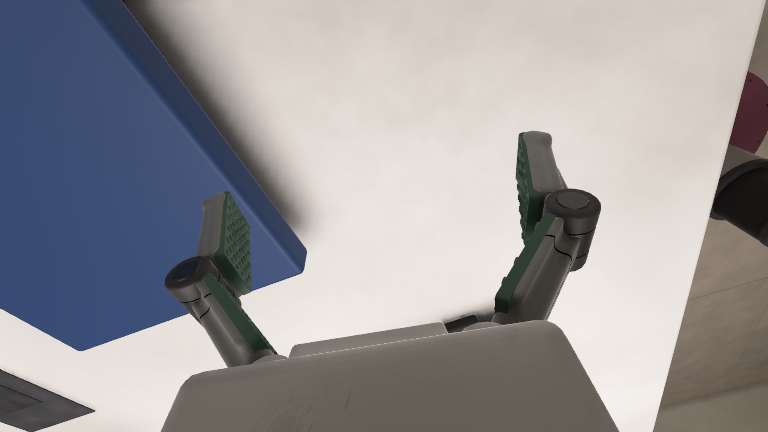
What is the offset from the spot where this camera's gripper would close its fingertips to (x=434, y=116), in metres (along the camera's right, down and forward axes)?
(0.055, -0.082, 0.156)

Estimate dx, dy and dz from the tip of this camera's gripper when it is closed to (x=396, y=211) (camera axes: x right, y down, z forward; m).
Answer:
(0.020, 0.011, 0.219)

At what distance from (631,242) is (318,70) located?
462mm

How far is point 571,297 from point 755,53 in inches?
47.76

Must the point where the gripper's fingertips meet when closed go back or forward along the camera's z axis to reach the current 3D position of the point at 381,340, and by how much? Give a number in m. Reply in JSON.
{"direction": "back", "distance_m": 0.090}

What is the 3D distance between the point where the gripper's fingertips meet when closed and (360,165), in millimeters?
185

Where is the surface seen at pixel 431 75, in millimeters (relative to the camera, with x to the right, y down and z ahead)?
(44, -129, 291)

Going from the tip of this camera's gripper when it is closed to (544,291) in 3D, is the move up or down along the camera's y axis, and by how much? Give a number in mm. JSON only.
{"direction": "down", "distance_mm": 37}

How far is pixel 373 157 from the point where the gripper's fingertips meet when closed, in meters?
0.18

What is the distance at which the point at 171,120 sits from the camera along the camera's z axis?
8.92 inches

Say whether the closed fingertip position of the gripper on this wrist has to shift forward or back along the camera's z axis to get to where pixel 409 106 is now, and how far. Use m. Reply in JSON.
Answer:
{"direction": "forward", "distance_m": 0.148}

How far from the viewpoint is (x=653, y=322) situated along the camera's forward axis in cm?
55.9

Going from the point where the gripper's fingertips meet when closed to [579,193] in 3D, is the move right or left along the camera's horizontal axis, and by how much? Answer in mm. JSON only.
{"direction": "right", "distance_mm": 68}

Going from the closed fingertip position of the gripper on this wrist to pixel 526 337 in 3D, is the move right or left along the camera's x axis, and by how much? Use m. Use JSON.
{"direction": "right", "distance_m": 0.031}

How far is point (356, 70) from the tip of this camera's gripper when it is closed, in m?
0.17

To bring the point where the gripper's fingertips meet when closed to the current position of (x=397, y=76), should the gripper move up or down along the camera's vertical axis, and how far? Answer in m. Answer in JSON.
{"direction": "up", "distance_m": 0.111}

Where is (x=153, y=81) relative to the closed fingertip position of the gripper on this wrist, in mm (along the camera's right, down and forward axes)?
(-151, -75, 57)

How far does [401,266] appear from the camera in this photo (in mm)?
430

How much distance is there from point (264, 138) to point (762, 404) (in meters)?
3.93

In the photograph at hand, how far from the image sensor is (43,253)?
11.22 inches
